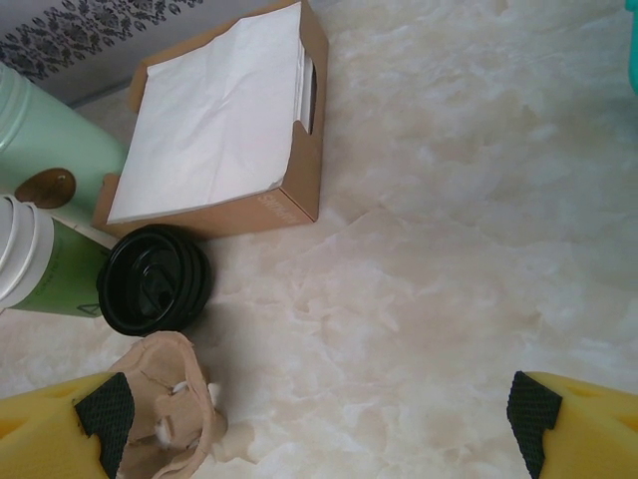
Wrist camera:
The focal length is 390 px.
Q1. How far away from the viewer does the cups at [40, 269] sit?
[A] 8.0 inches
[B] 11.9 inches
[C] 5.4 inches
[D] 3.6 inches
A1. [B]

Q2. How much distance separates the camera from the point at [354, 105]?
[A] 24.2 inches
[B] 13.9 inches
A2. [B]

Q3. Checking: how far is the point at [479, 402] from my camera right now?
[A] 5.7 inches
[B] 3.6 inches
[C] 2.3 inches
[D] 9.0 inches
A3. [D]

Q4. What's the distance from my viewpoint to the point at [320, 296]?
[A] 24.9 inches
[B] 5.5 inches
[C] 2.6 inches
[D] 11.7 inches
A4. [D]

Q5. i need the depth for the point at [622, 263]
[A] 2.2 inches
[B] 4.4 inches
[C] 17.5 inches
[D] 8.7 inches
A5. [D]

Q6. Would you say the point at [460, 345] lies more than 20 inches from where the camera is?
[A] Yes
[B] No
A6. [B]

Q7. What depth does the camera see the point at [600, 393] at?
[A] 6.7 inches
[B] 3.0 inches
A7. [B]

